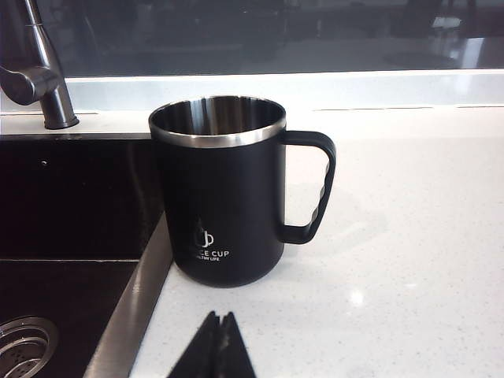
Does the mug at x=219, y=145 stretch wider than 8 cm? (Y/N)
Y
